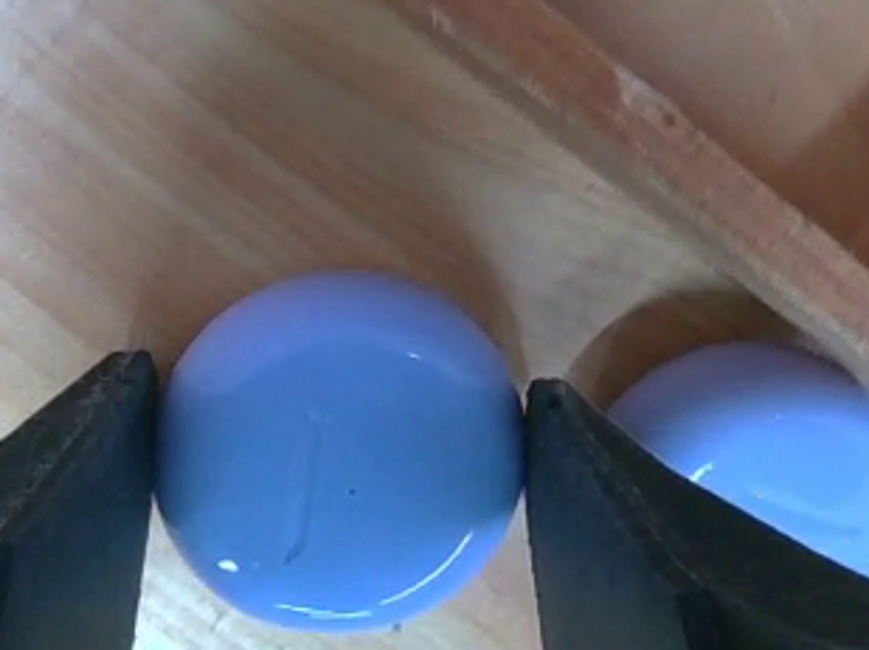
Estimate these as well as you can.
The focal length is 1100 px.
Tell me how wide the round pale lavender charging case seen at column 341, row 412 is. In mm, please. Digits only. 45
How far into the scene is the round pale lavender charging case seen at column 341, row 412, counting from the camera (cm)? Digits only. 13.3
